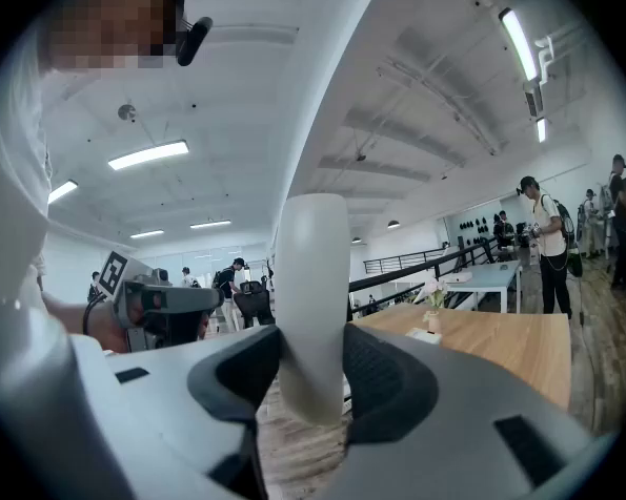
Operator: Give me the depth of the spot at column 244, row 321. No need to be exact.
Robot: 82 in
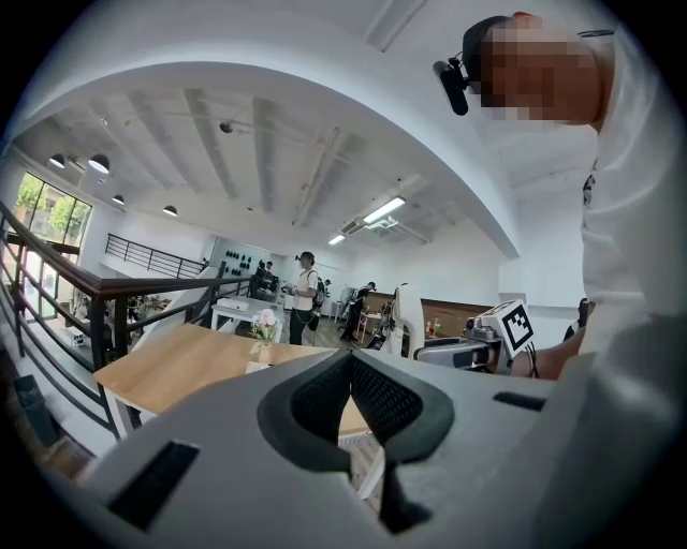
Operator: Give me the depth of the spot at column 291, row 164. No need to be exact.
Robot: 123 in
